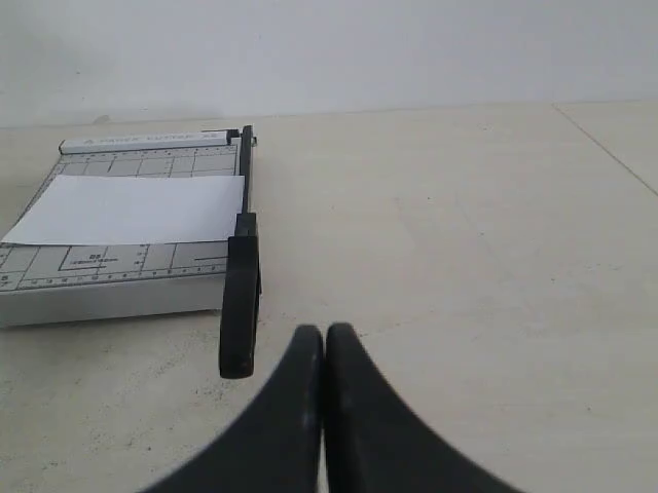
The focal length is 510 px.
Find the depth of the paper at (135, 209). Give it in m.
0.428

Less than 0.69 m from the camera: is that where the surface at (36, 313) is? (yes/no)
Yes.

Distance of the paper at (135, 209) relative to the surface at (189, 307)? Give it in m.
0.113

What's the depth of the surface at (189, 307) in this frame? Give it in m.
0.368

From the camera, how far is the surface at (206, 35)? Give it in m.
0.609

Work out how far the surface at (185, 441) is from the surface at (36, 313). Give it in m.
0.150

